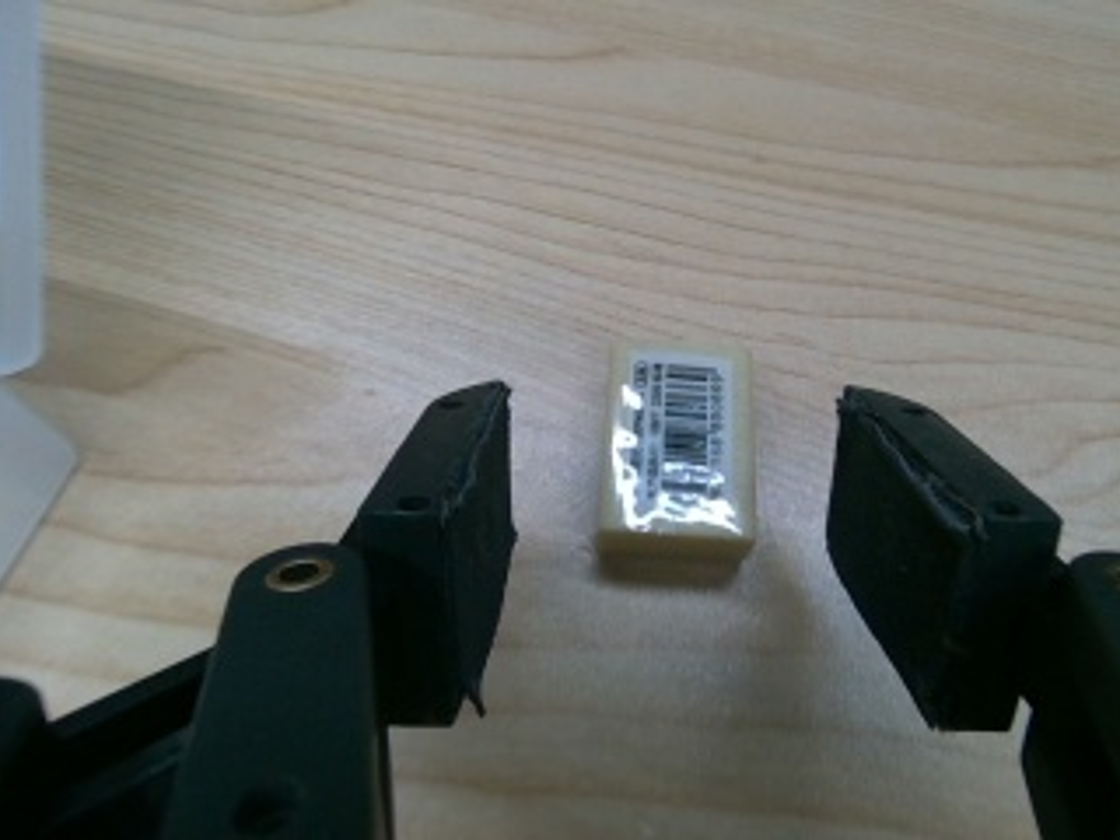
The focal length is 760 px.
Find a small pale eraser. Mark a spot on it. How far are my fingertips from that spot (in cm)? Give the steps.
Where the fingertips would meet: pixel (671, 463), depth ≈ 11.2 cm
Small pale eraser: pixel (677, 456), depth ≈ 11.1 cm
Ahead = object depth − fingertip depth = 11.1 − 11.2 = -0.1 cm
Right of the fingertips ≈ 0.1 cm
Down from the fingertips ≈ -0.1 cm
Distance = √(ahead² + right² + down²) = √((-0.1)² + 0.1² + (-0.1)²) = 0.2 cm
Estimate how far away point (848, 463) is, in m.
0.092
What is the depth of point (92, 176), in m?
0.149
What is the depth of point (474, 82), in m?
0.163
